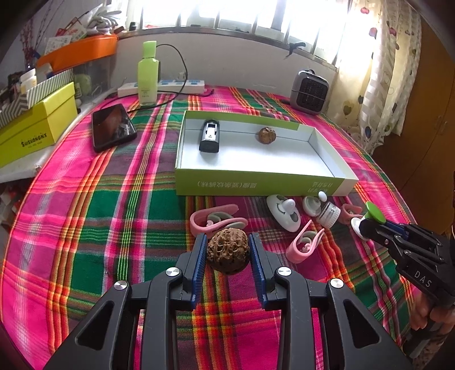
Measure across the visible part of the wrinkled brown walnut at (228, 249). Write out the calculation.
Actual size ~ 3.2 cm
Edge pixels: (228, 227), (228, 275)
Apparent size = 275 - 227 = 48 px
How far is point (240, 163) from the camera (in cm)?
23.0
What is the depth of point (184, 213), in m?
0.166
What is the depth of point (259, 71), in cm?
56.2
